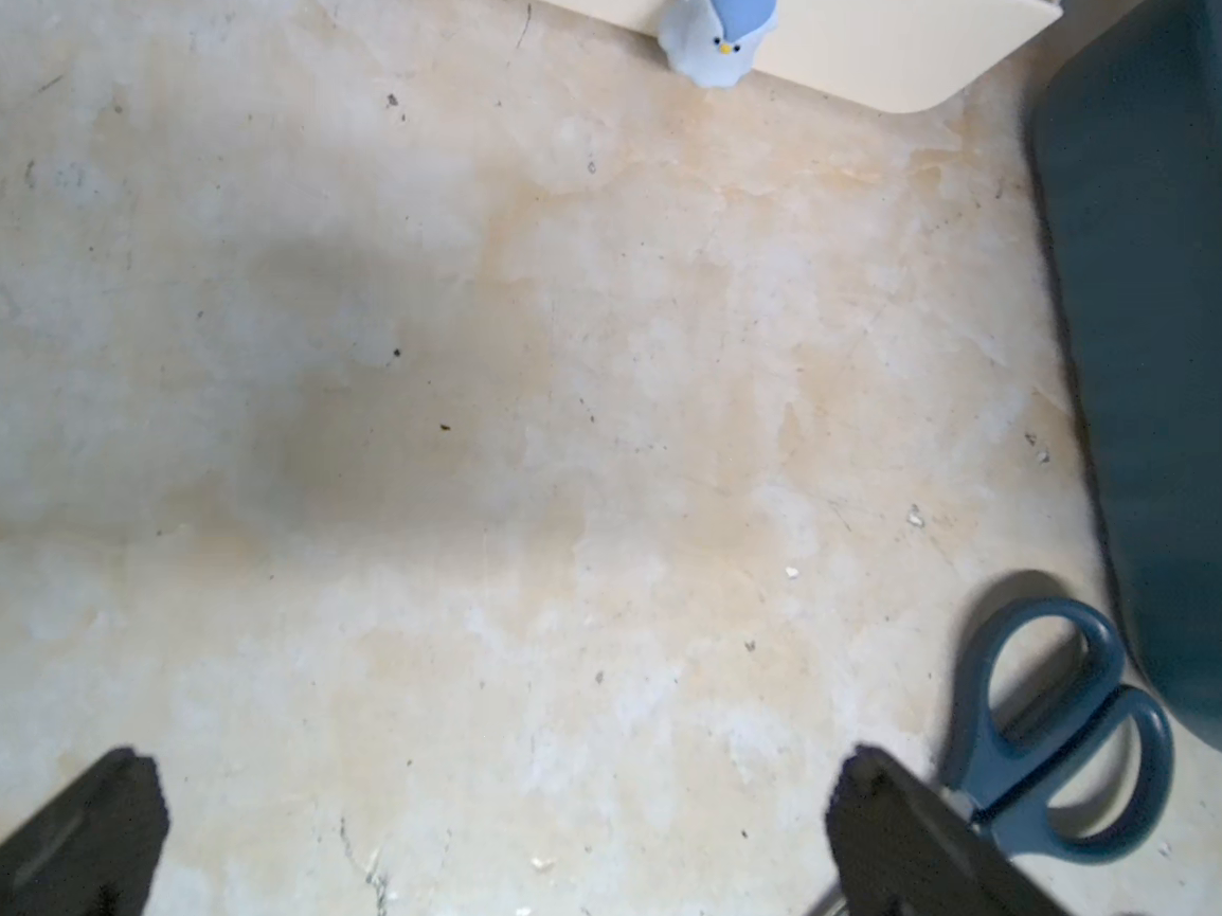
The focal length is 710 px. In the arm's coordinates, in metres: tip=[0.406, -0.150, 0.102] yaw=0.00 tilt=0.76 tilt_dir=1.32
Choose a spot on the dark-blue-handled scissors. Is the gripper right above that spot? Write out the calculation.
Dark-blue-handled scissors: at (1054, 730)
Where the gripper would land: (433, 692)
Gap right in the picture ≈ 0.173 m
Gap up in the picture ≈ -0.015 m
Picture right, in the arm's axes = (cos(yaw), sin(yaw)) = (cos(0.00), sin(0.00)) = (1.000, 0.000)
Picture up, in the arm's axes = (-sin(yaw), cos(yaw)) = (0.000, 1.000)
Move = gap right × picture right + gap up × picture up = 0.173 × (1.000, 0.000) + (-0.015) × (0.000, 1.000) = (0.173, -0.015) m
Goal = tip + move = (0.406, -0.150) + (0.173, -0.015) = (0.579, -0.165) m
Length of the move = √(0.173² + (-0.015)²) = 0.174 m
Lined up (within 0.02 m)? 0.174 ≥ 0.02, so no
